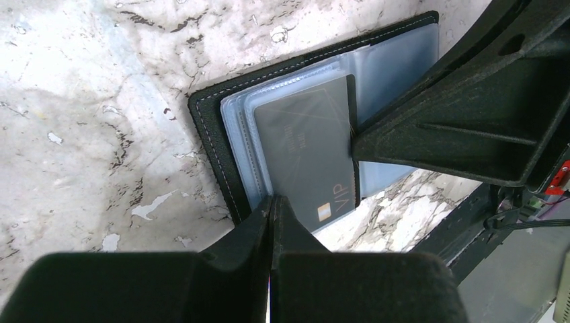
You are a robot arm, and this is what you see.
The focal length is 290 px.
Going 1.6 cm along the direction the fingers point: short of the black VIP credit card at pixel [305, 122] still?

yes

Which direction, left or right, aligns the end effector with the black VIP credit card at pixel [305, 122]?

Right, no doubt.

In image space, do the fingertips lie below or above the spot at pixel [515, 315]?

The fingertips appear above the spot at pixel [515, 315] in the photo.

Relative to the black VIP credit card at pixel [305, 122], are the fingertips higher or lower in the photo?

In the photo, the fingertips appear lower than the black VIP credit card at pixel [305, 122].

